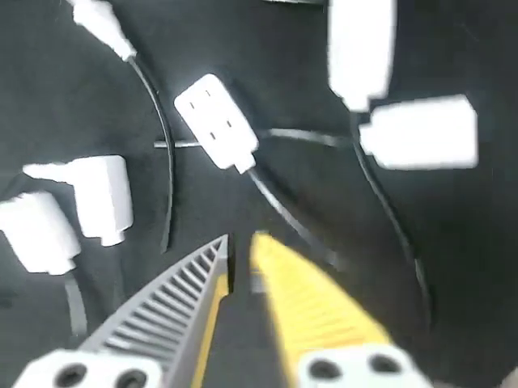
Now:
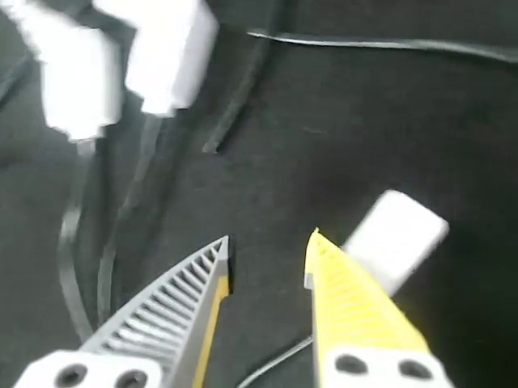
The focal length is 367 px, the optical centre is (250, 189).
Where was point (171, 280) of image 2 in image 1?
on the gripper
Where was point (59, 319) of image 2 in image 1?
out of view
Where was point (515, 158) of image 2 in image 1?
[362, 221]
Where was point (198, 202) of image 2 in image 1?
hidden
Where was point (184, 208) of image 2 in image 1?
hidden
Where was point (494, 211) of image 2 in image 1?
[358, 257]
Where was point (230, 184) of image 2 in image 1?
hidden
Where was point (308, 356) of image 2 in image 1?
[274, 373]
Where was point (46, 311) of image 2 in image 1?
out of view
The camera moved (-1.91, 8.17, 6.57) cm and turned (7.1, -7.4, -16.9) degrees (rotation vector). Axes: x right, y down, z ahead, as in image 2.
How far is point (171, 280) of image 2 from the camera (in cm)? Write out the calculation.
Same point in image 1: it moves with the camera, so can't triangulate
Depth ~ 10.3 cm
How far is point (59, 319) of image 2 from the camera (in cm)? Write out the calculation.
Same point in image 1: out of view, so can't triangulate
Depth ~ 19.2 cm
